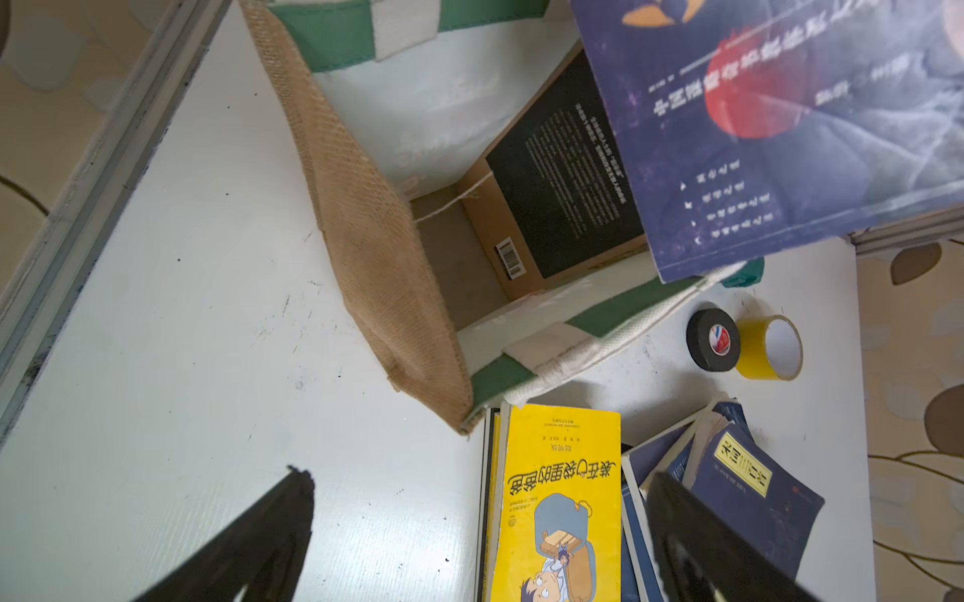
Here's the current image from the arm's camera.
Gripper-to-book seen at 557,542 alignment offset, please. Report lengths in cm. right by 7.7; down by 26.6
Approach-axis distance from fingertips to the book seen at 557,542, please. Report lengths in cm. 13.5
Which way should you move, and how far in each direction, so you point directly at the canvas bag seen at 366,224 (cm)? left by 5.4; up by 4.6
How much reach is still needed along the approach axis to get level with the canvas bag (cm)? 9.5
